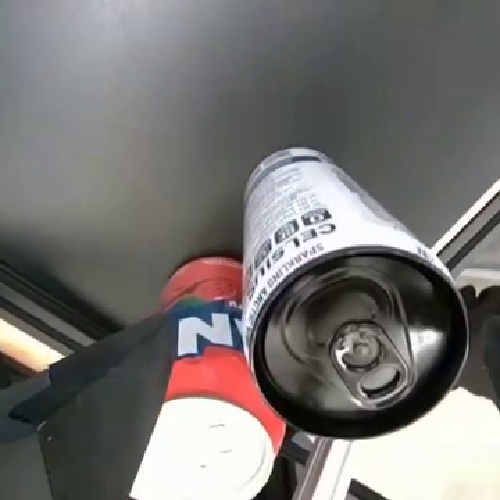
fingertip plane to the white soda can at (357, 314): 0.7 centimetres
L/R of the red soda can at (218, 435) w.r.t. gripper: Left
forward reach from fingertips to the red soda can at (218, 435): 3.2 centimetres
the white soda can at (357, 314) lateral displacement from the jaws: Right 0.8 centimetres
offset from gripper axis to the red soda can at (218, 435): Left 3.4 centimetres, down 6.0 centimetres
